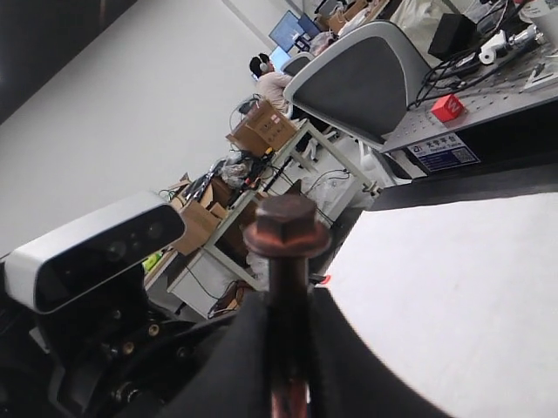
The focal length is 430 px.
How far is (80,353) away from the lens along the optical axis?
0.711 ft

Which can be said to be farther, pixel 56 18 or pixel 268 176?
pixel 56 18

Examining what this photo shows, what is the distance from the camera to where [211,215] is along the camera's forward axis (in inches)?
92.73

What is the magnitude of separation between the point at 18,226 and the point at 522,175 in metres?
3.734

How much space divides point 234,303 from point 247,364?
2.565 m

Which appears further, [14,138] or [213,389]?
[14,138]

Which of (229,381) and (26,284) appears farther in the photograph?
(26,284)

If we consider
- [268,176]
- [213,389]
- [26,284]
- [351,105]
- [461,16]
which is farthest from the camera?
[268,176]

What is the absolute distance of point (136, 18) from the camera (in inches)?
158.27

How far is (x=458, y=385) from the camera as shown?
1.359 feet

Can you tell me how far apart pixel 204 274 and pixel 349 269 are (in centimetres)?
214.6

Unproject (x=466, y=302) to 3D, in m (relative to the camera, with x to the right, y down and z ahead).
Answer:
(0.205, 0.121, 0.480)

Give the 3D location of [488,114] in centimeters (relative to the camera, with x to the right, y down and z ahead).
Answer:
(29.9, -11.5, 62.6)

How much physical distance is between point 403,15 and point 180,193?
210.5 centimetres

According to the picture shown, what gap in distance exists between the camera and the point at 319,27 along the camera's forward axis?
414.1 centimetres

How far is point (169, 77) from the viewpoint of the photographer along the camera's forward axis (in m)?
3.985

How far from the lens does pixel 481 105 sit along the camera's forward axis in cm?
65.9

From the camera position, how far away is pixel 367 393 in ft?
0.226

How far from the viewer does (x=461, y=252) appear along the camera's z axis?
0.547 meters

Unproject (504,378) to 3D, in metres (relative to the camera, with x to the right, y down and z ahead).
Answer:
(0.196, 0.163, 0.381)

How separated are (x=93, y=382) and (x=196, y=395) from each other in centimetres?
14.9

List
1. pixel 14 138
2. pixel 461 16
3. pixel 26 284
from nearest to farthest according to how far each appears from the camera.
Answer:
pixel 26 284 → pixel 461 16 → pixel 14 138

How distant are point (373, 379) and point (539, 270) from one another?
1.432 ft
